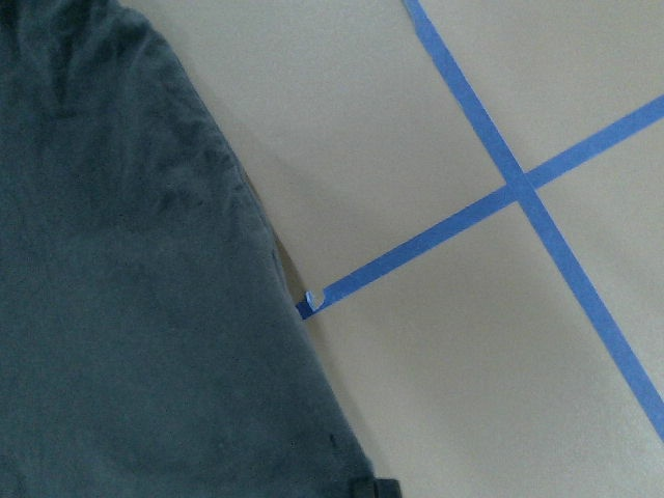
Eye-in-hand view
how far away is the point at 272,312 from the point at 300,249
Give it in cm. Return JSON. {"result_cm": 5.0}
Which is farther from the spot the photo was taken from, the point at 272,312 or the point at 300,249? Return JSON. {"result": "point at 300,249"}
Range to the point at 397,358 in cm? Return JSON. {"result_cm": 25.8}
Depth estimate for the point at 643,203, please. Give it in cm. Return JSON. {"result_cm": 23.8}
